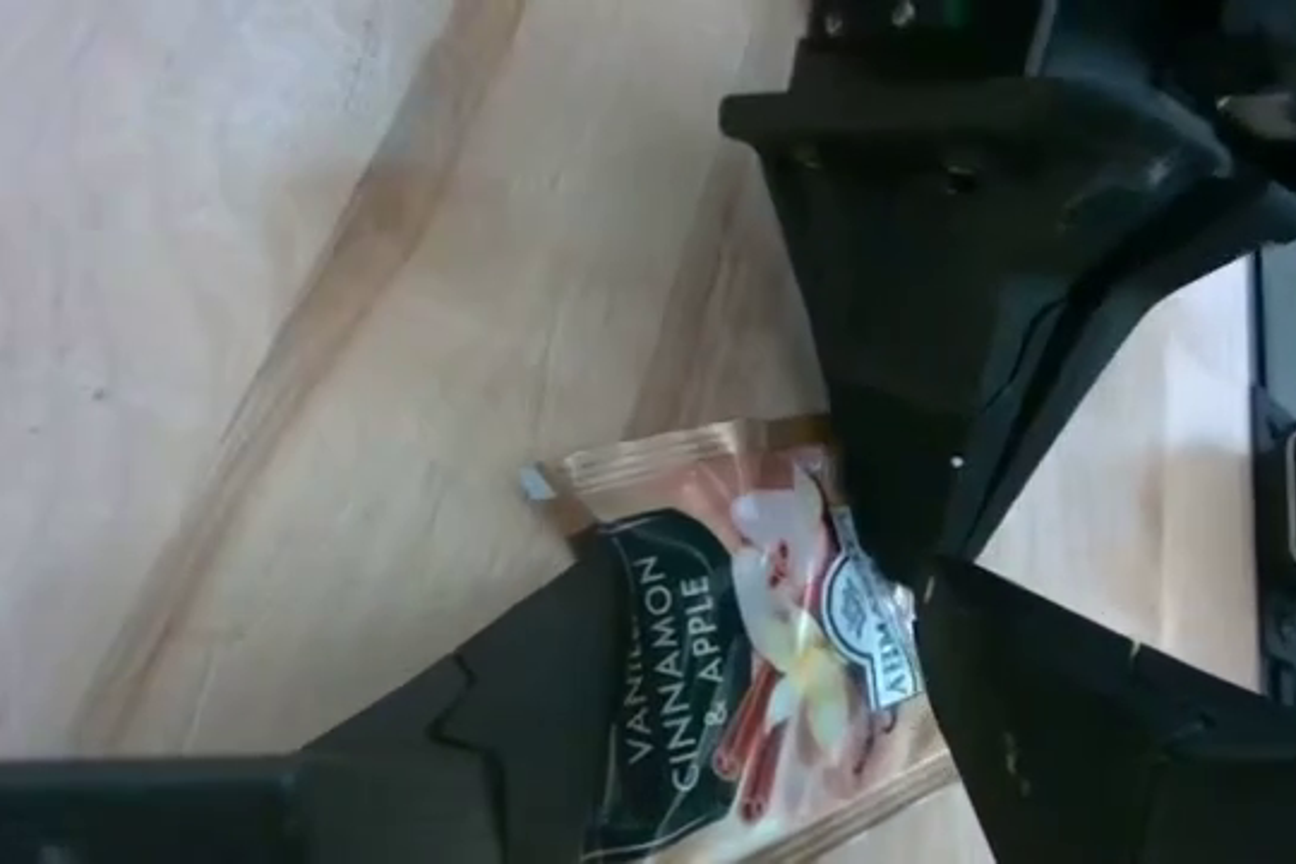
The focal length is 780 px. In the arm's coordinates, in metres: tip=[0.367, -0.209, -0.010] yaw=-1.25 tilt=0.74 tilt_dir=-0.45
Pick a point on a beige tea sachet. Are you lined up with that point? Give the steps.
Beige tea sachet: pixel (738, 661)
Going straight down, the gripper lands at: (758, 576)
Offset right in the image ≈ -0.009 m
Offset up in the image ≈ -0.011 m
Image right, in the arm's axes = (cos(yaw), sin(yaw)) = (cos(-1.25), sin(-1.25)) = (0.315, -0.949)
Image up, in the arm's axes = (-sin(yaw), cos(yaw)) = (0.949, 0.315)
Move = offset right × image right + offset up × image up = -0.009 × (0.315, -0.949) + (-0.011) × (0.949, 0.315) = (-0.013, 0.005) m
New position = tip + move = (0.367, -0.209) + (-0.013, 0.005) = (0.354, -0.204) m
Length of the move = √((-0.013)² + 0.005²) = 0.014 m
Lined up (within 0.02 m)? 0.014 < 0.02, so yes
